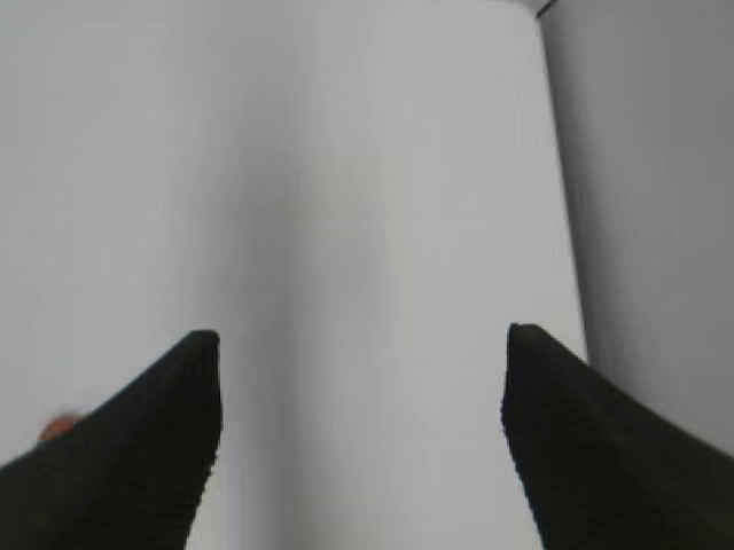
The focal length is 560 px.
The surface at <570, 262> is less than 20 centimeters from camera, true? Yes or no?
No.
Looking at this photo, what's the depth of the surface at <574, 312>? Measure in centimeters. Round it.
Roughly 42 centimeters.
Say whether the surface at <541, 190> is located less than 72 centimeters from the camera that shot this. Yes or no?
Yes.
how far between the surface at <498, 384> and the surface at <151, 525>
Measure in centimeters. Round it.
They're about 34 centimeters apart.
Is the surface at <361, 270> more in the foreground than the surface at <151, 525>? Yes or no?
No.
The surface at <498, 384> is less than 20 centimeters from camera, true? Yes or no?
No.
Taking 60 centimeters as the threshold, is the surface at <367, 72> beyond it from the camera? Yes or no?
No.
